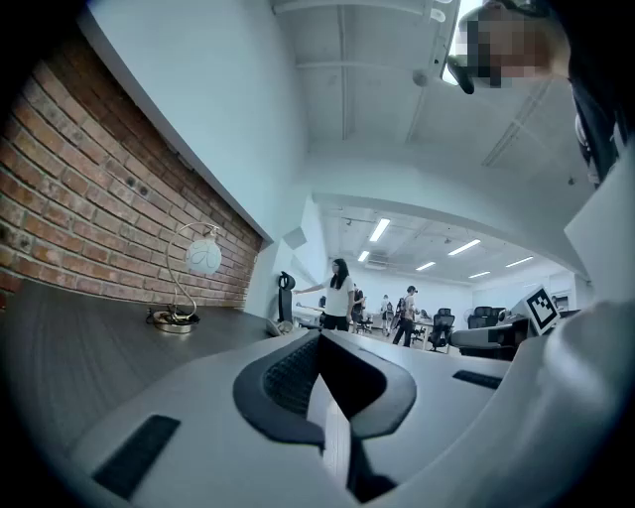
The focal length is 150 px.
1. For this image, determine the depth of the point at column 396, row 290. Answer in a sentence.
The camera is 17.6 ft from the point at column 396, row 290.
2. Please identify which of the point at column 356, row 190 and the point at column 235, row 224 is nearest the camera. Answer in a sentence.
The point at column 235, row 224 sits closer.
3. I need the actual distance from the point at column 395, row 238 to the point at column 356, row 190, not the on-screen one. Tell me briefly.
Approximately 11.0 ft.
